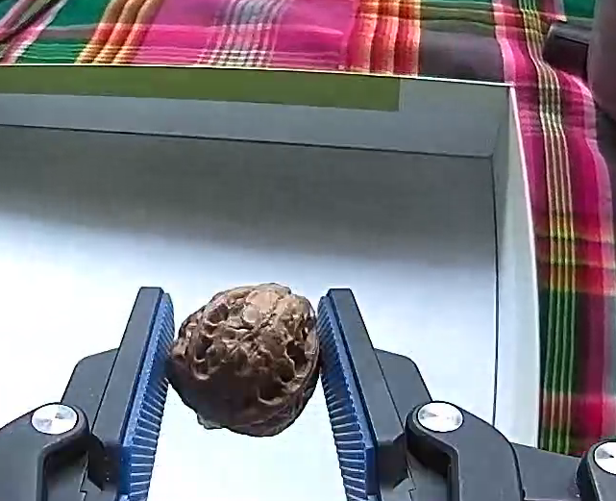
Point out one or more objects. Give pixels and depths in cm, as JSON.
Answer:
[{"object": "walnut", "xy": [246, 360], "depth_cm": 10.3}]

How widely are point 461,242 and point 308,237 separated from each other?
50mm

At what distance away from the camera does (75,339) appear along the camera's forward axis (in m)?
0.175

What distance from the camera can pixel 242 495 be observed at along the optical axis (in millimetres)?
149

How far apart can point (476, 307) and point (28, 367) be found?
13.9cm

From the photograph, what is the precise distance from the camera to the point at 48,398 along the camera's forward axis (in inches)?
6.46

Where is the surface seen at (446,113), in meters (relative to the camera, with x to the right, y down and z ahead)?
(0.047, -0.044, 0.190)

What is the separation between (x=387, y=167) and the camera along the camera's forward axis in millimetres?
204

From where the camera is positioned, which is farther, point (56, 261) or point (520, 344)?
point (56, 261)

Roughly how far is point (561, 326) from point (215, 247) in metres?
0.113

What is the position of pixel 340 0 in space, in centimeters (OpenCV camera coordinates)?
(1.8, -12.1, 27.1)

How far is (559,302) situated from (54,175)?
0.610 feet

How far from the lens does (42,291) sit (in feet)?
0.605

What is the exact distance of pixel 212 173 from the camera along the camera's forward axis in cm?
20.8

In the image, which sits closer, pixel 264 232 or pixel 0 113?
pixel 264 232

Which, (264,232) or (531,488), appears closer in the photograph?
(531,488)

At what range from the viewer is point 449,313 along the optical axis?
0.571 feet

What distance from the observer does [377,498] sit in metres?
0.074
